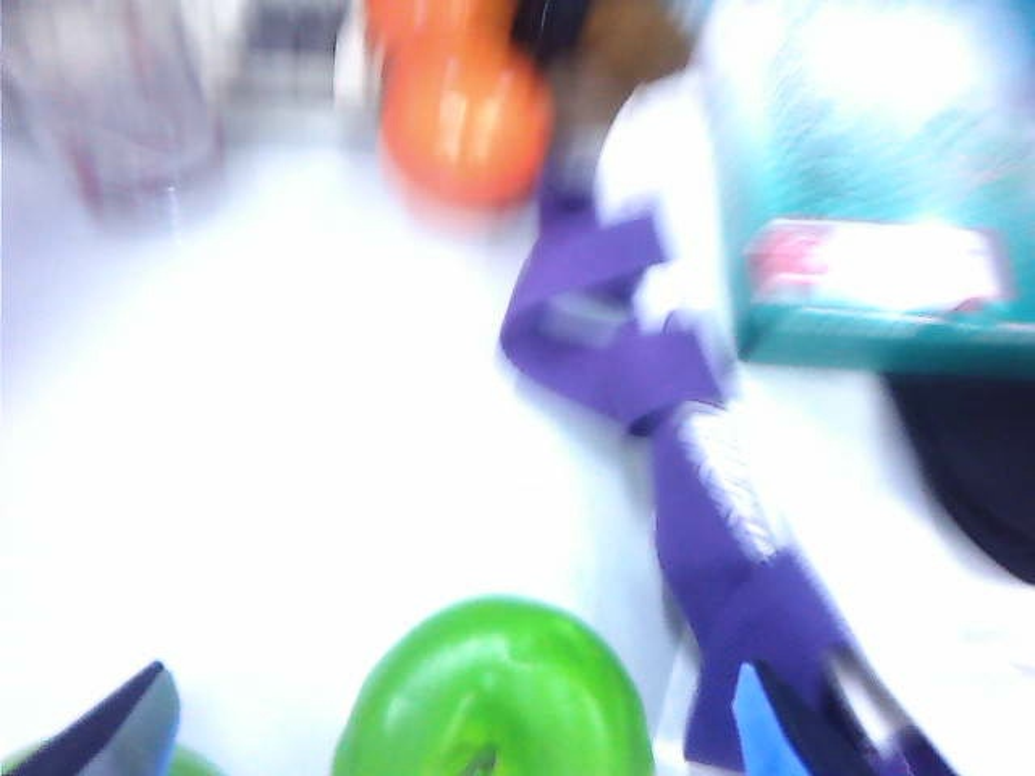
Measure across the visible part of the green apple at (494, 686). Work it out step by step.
True size ≈ 6.9 cm
Endpoints: (363, 686), (634, 686)
Apparent size = 634 − 363 = 271 px
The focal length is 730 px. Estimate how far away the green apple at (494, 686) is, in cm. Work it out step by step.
Distance from the camera = focal length × true size / apparent size = 730 × 6.9 / 271 = 18.6 cm
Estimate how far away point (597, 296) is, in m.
0.28
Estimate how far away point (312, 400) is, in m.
0.31
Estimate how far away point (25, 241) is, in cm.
35.9
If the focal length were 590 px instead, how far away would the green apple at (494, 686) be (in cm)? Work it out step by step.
Distance from the camera = focal length × true size / apparent size = 590 × 6.9 / 271 = 15.0 cm
